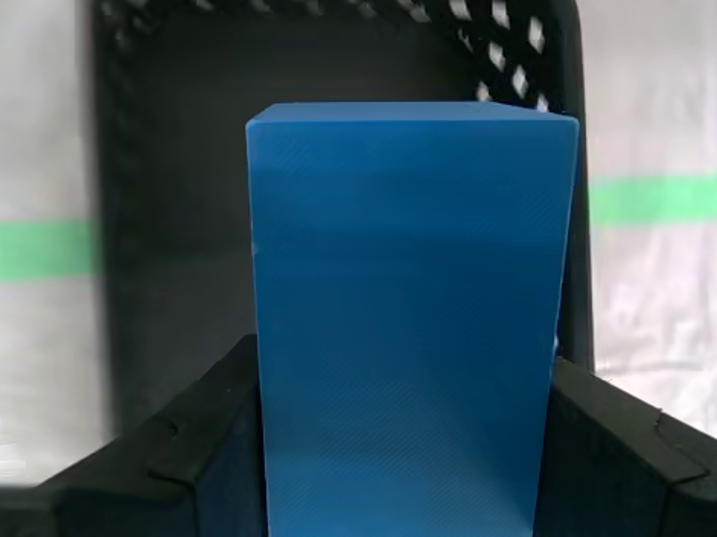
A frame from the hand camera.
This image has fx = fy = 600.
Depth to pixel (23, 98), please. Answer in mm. 183 mm
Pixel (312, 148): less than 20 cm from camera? yes
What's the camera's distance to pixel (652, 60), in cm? 25.7 cm
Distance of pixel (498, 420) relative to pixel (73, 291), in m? 0.157 m
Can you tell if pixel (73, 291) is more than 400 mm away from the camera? no
